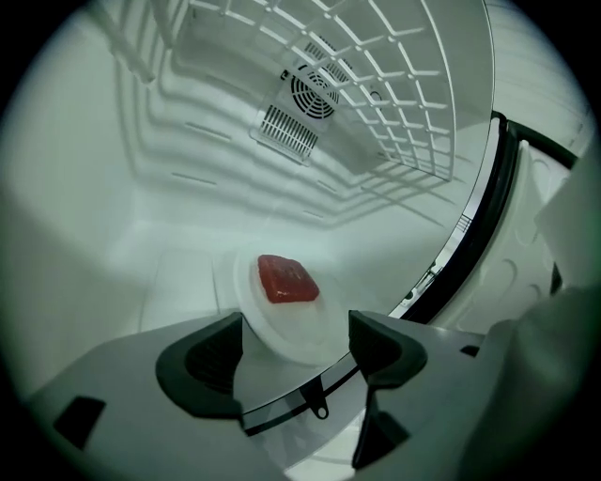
Give me the depth of the white plate at (292, 324).
[A] 39.7 centimeters
[B] 14.3 centimeters
[C] 28.2 centimeters
[D] 20.1 centimeters
Answer:
B
Need depth of the spot at pixel (383, 260) from the camera.
[A] 41.1 centimeters
[B] 23.2 centimeters
Answer:
B
How much farther from the viewer is the spot at pixel (373, 240) than the spot at pixel (309, 116)?
[A] 40.0 centimeters
[B] 8.7 centimeters
[C] 18.6 centimeters
Answer:
B
Guess how far the spot at pixel (333, 162) is from the lens.
[A] 23.5 centimeters
[B] 2.4 centimeters
[C] 10.9 centimeters
[D] 5.1 centimeters
Answer:
A
Can you tell how far the spot at pixel (192, 245) is from the camera?
[A] 7.9 centimeters
[B] 15.9 centimeters
[C] 11.2 centimeters
[D] 22.5 centimeters
Answer:
B
Along the viewing direction, how far away is the spot at pixel (283, 146)?
[A] 37.1 centimeters
[B] 17.7 centimeters
Answer:
B
